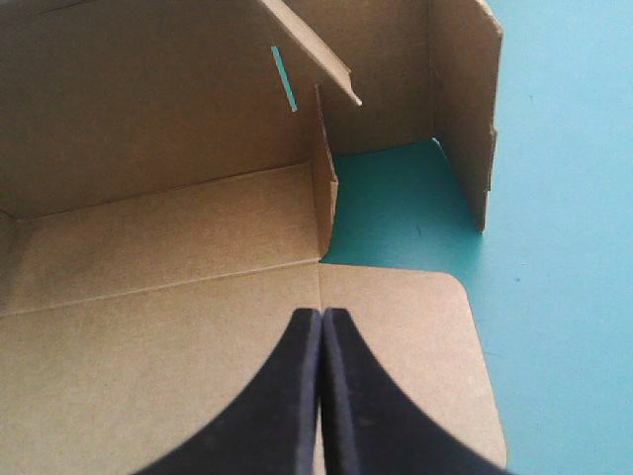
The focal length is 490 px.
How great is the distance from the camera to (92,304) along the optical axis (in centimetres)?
38.1

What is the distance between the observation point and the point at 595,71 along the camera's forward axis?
0.412m

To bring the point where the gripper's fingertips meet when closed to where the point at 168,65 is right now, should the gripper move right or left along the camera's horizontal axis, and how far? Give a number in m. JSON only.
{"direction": "left", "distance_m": 0.097}

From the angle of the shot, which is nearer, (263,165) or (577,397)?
(577,397)

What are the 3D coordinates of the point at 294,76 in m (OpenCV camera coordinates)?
(-0.015, -0.095, 0.338)

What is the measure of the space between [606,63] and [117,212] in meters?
0.436

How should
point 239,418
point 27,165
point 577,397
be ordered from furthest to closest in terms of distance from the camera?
point 27,165, point 577,397, point 239,418

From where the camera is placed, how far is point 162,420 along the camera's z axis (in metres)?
0.319

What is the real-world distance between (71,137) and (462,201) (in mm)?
294

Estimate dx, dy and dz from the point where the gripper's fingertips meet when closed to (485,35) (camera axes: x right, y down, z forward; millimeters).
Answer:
(83, -122, 123)

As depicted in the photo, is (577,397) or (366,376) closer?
(366,376)

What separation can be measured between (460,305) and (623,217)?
0.129m

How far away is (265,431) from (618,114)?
16.23 inches

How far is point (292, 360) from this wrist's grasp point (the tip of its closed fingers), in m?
0.032

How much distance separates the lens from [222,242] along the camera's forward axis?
0.387 m

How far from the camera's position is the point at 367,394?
0.081 metres

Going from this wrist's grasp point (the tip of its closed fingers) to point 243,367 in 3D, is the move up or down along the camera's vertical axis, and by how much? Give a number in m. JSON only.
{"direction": "down", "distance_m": 0.070}

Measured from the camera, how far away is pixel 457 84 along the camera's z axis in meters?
0.311

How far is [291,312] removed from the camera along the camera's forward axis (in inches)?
13.51

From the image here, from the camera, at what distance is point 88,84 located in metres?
0.324

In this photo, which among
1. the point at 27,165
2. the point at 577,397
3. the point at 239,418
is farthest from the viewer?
the point at 27,165

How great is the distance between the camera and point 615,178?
35.4 cm

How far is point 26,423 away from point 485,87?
0.367 m

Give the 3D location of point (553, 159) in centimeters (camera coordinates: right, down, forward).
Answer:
(18.0, -4.1, 37.3)

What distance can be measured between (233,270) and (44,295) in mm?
160

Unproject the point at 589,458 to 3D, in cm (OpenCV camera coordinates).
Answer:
(14.8, 13.2, 26.5)

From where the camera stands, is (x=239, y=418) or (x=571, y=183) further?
(x=571, y=183)
